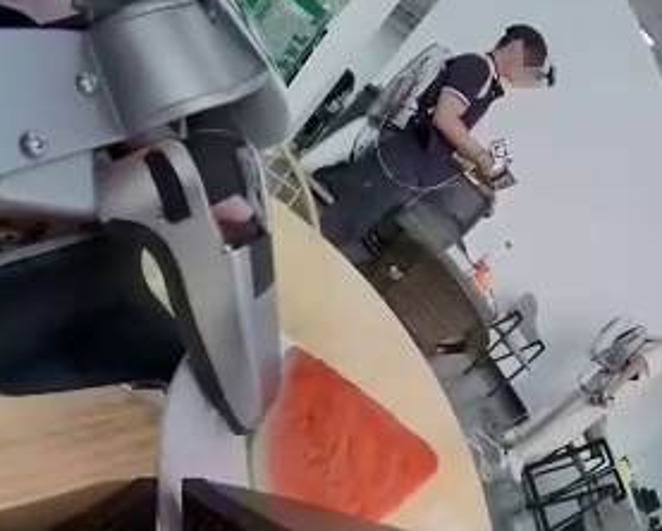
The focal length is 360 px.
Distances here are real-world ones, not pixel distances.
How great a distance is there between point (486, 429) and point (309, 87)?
2.914 metres

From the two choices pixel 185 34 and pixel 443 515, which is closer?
pixel 185 34

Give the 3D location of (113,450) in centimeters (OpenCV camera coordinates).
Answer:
(-7.7, 7.1, 10.7)

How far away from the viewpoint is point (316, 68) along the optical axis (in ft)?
9.544

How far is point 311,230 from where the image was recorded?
0.395 m

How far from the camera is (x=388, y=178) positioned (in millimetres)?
1601

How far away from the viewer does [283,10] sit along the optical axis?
0.168 meters

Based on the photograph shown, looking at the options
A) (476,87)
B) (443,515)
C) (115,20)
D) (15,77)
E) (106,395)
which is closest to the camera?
(15,77)

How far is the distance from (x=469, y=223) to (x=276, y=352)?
2986mm

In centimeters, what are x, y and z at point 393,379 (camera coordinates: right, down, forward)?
(5.5, 9.2, 31.1)

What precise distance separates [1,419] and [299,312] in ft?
0.690

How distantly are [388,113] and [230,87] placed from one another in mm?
1611

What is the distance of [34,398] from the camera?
95 mm

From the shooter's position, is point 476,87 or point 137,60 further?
point 476,87

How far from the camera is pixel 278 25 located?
0.567 ft

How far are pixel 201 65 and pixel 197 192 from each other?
0.119 feet

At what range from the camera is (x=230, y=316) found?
11.3 cm

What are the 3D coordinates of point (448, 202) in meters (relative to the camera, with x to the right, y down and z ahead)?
(0.856, -0.455, 2.816)

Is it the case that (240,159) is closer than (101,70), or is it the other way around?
(101,70)

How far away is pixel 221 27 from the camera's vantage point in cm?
10.1

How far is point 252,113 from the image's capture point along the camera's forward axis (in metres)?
0.123

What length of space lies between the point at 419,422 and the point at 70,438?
271 mm

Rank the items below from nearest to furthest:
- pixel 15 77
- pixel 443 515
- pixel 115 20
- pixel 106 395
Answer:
pixel 15 77
pixel 115 20
pixel 106 395
pixel 443 515
